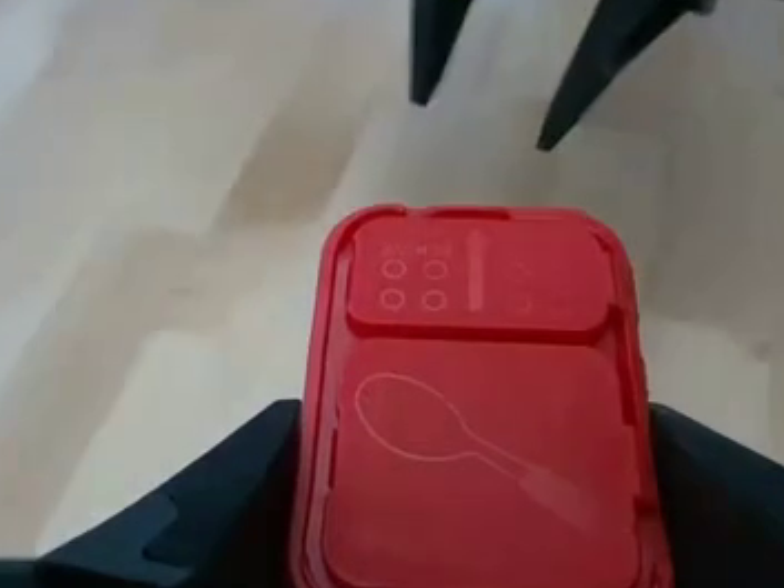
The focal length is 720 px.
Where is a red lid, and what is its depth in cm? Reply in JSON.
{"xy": [478, 420], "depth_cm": 9.3}
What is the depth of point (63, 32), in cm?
40.8
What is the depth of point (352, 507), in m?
0.087
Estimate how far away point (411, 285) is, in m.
0.103
